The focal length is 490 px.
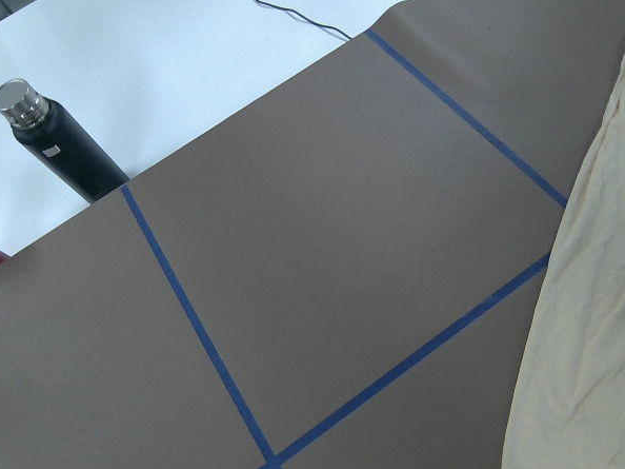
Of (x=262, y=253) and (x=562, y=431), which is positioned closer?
(x=562, y=431)

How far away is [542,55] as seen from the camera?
0.620 m

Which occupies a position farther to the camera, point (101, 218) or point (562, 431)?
point (101, 218)

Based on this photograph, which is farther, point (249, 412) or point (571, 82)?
point (571, 82)

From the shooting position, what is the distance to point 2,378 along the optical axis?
55.4cm

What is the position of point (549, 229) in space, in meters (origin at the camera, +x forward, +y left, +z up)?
(0.517, -0.251, 0.006)

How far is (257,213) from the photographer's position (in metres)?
0.592

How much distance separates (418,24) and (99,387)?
24.07 inches

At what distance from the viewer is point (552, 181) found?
54.1 centimetres

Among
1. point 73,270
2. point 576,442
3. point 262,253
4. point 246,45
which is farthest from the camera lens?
point 246,45

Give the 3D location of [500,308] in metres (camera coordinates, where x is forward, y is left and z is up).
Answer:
(0.490, -0.188, -0.074)

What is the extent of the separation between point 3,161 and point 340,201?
642mm

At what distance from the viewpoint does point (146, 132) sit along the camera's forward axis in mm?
827

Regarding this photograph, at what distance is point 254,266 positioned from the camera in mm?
560

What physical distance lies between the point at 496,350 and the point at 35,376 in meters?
0.497

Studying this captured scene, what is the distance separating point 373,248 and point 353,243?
0.023 m

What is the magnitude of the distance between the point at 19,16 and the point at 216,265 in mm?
867

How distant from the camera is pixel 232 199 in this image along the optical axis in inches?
23.88

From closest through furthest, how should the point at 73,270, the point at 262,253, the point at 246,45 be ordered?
the point at 262,253 < the point at 73,270 < the point at 246,45

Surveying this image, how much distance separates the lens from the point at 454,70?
0.635 m

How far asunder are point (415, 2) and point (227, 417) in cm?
60.3

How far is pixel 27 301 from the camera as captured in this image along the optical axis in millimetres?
593

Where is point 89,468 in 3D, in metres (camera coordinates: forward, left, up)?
(0.492, 0.225, -0.236)
